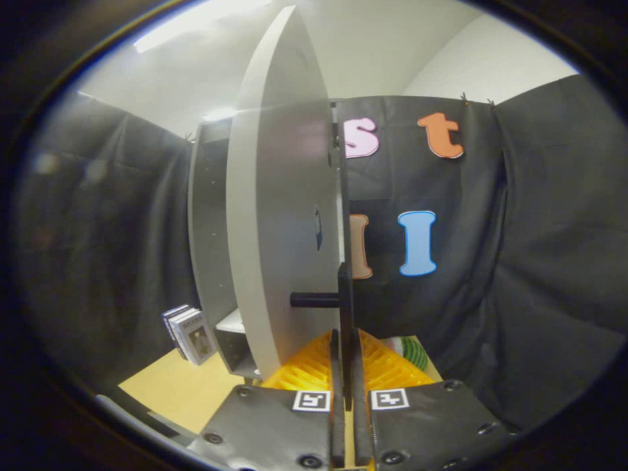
I'd like the distance from the camera to the spot at x=372, y=85. Answer: The distance from the camera to the spot at x=372, y=85 is 176.2 cm.
Tell me the distance between the camera and the spot at x=463, y=296. Answer: The camera is separated from the spot at x=463, y=296 by 77.2 cm.
Where along the depth axis is the spot at x=361, y=184, counting from the camera? Answer: The spot at x=361, y=184 is at a depth of 86.3 cm.
Estimate the distance between the camera and the spot at x=478, y=168. Answer: The distance between the camera and the spot at x=478, y=168 comes out to 69.1 cm.
Tell me the depth offset from the spot at x=520, y=204 to the spot at x=493, y=262. Answer: The camera's distance to the spot at x=493, y=262 is greater than its distance to the spot at x=520, y=204 by 13.5 cm.
Along the viewing direction, how far away is the spot at x=214, y=286? Answer: The camera is separated from the spot at x=214, y=286 by 53.4 cm.
